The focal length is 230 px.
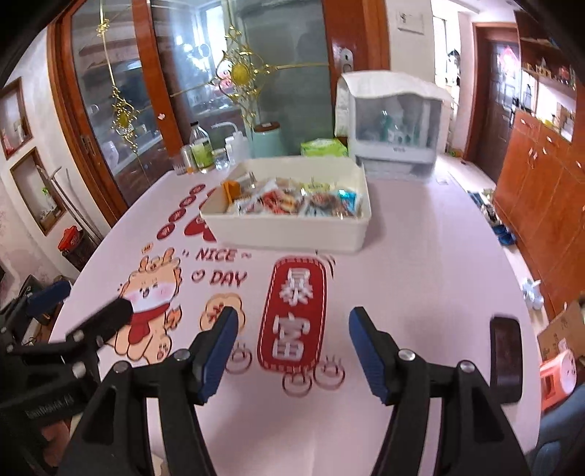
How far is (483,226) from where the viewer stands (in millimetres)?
405

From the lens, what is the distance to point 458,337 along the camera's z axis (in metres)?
0.258

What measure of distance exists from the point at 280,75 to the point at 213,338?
759 mm

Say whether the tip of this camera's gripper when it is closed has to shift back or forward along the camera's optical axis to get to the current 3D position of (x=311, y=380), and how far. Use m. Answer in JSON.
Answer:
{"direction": "forward", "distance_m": 0.128}

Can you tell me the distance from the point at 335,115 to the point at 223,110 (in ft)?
1.301

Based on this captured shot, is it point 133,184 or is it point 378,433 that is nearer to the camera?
point 378,433

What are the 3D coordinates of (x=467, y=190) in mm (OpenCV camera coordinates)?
(1779, -627, 1710)

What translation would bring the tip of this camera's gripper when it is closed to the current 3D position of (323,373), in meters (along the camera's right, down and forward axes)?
(0.039, 0.124, 0.133)

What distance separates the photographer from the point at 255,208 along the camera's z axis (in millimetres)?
395

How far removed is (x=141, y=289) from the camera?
391mm

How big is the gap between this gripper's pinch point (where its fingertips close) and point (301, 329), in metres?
0.198

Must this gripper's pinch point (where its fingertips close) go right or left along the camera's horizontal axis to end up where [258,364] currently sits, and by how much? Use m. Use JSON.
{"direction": "left", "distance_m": 0.049}

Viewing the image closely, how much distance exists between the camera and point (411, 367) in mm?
67

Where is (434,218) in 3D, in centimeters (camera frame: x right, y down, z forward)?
(32.7, -7.9, 44.2)

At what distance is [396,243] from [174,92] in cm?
89.2

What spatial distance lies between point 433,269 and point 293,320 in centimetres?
26.6

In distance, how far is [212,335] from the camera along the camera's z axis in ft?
0.296

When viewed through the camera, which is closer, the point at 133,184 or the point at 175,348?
the point at 175,348

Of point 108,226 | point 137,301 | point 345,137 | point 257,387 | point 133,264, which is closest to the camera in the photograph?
point 257,387

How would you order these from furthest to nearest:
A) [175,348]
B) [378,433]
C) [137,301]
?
[137,301] → [175,348] → [378,433]

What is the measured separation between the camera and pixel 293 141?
731 millimetres

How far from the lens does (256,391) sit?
0.253 m

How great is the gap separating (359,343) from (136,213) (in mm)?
789

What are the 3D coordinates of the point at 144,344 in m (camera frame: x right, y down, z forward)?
(-0.260, 0.162, 0.304)

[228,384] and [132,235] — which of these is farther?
[132,235]

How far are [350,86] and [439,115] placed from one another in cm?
24.1

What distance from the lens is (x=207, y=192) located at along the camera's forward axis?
62.4 cm
